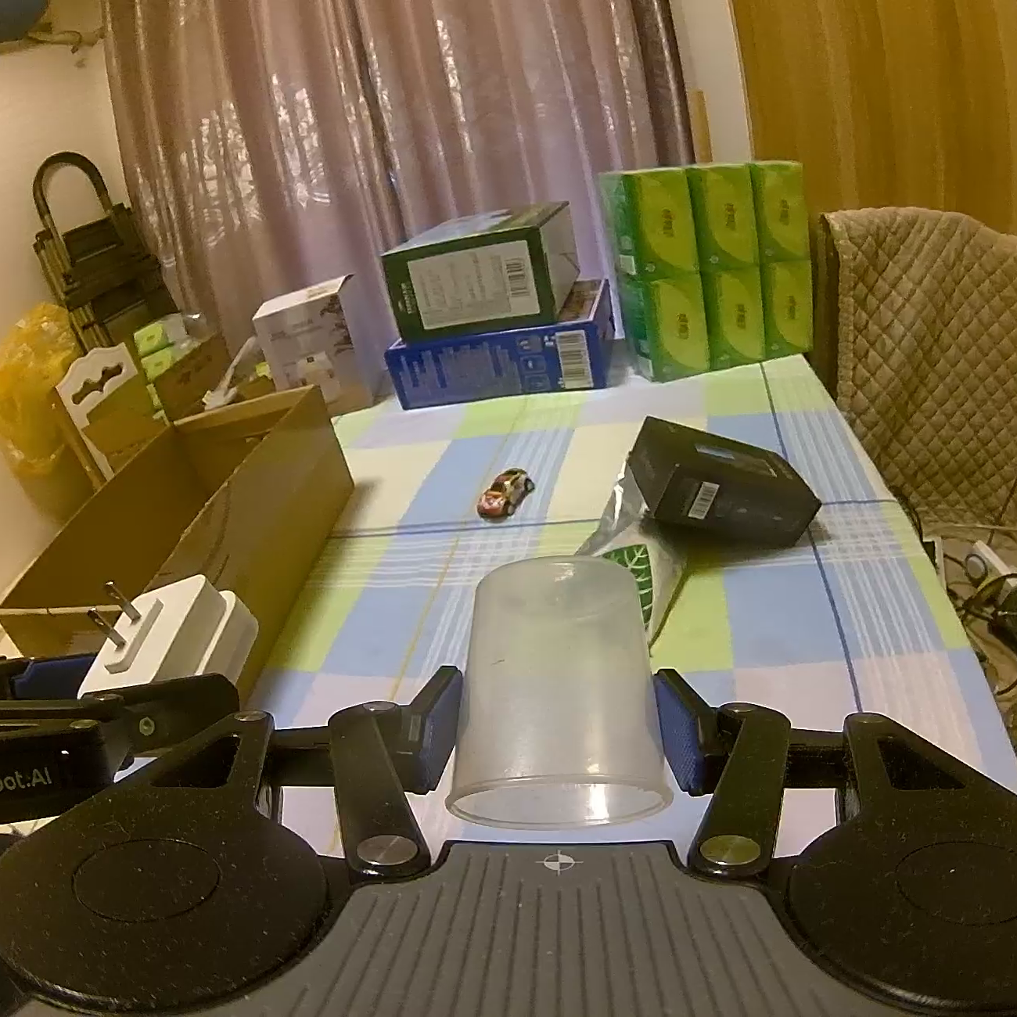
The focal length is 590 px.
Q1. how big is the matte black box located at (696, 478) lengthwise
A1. Physically, the matte black box located at (696, 478) is about 14.9 cm in length.

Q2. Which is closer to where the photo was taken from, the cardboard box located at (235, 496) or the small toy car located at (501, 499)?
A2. Of the cardboard box located at (235, 496) and the small toy car located at (501, 499), the one in front from the camera's view is the cardboard box.

